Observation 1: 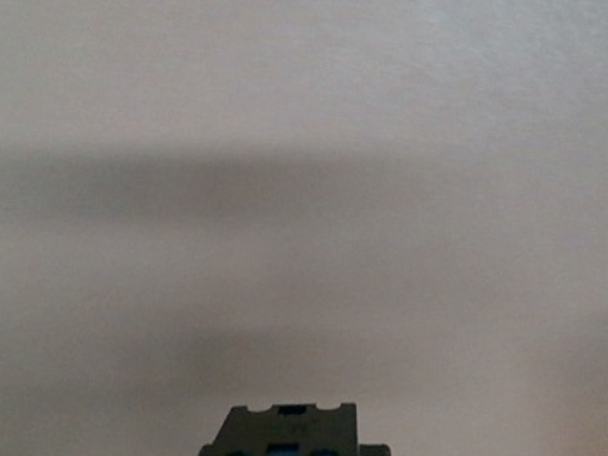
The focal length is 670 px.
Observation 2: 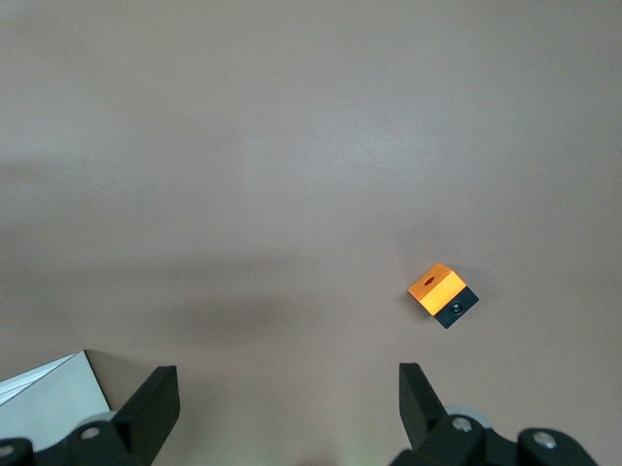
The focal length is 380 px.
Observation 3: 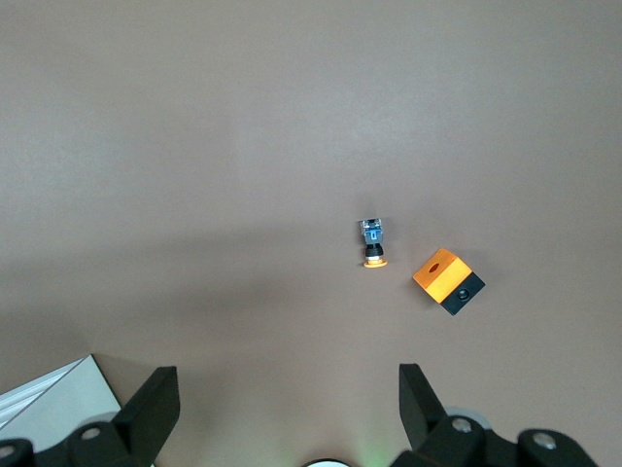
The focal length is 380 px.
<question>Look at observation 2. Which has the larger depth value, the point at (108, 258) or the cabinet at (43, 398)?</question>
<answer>the point at (108, 258)</answer>
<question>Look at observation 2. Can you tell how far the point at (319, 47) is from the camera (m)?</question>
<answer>0.607 meters</answer>
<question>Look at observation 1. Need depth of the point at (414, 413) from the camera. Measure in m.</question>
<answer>0.299 meters</answer>
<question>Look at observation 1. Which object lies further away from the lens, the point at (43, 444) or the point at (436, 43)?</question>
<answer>the point at (43, 444)</answer>
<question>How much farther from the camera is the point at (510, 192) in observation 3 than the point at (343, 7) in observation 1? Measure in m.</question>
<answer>0.355 meters</answer>
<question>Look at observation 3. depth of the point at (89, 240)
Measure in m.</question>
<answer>0.630 meters</answer>
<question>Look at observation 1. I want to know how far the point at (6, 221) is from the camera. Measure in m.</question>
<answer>0.296 meters</answer>
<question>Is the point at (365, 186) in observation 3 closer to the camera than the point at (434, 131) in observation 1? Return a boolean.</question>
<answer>false</answer>
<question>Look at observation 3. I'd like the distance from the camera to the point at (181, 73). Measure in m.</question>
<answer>0.584 meters</answer>
